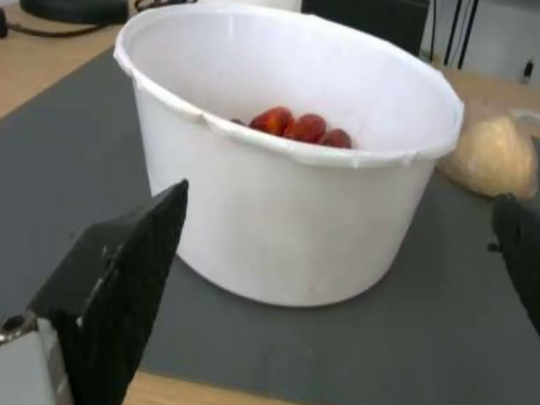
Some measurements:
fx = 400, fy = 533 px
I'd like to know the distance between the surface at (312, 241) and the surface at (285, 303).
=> Somewhere around 4.5 cm.
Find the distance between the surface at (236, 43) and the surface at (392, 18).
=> It's about 35.4 cm.
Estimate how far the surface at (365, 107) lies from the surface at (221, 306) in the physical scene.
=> Around 19.2 cm.
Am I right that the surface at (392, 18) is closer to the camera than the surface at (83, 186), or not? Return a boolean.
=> False
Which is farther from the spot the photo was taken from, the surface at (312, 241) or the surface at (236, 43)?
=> The surface at (236, 43) is more distant.
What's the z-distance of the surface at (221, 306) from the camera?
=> Looks like 24.2 cm.
